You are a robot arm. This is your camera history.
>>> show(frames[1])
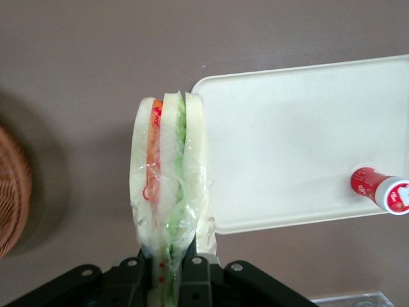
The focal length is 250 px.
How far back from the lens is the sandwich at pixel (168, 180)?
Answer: approx. 5.1 inches
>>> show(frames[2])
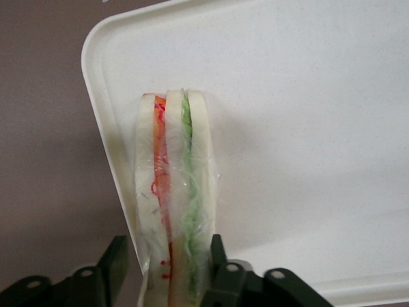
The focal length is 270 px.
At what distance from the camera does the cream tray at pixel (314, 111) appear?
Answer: approx. 8.0 inches
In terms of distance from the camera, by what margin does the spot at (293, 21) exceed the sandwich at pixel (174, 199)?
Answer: approx. 1.6 inches
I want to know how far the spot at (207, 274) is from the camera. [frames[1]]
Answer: approx. 4.2 inches
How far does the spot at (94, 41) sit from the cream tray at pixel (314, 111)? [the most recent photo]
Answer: approx. 7.0 inches
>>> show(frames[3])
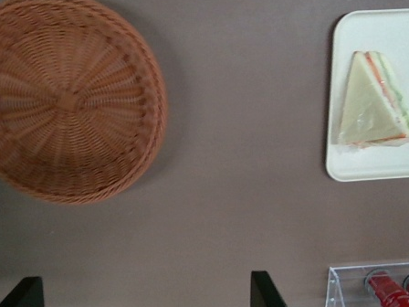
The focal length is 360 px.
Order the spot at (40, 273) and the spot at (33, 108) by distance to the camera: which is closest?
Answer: the spot at (33, 108)
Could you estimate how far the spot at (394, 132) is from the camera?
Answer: approx. 21.1 inches
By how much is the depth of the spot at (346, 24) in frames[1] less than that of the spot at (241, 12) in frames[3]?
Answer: 5.1 inches
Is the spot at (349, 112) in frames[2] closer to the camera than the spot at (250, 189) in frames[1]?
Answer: yes
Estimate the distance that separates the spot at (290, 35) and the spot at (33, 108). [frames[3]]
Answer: approx. 15.8 inches
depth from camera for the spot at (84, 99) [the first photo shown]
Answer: approx. 15.3 inches
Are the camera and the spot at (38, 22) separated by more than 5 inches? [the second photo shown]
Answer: yes
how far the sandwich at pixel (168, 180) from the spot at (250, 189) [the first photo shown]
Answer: approx. 12.6 inches
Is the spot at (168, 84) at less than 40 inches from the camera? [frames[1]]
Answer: yes
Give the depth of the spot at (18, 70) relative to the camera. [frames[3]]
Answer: approx. 20.1 inches
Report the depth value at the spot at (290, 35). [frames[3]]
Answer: approx. 20.8 inches
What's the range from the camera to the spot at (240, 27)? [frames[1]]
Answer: approx. 14.8 inches
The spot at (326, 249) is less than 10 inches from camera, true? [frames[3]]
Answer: no
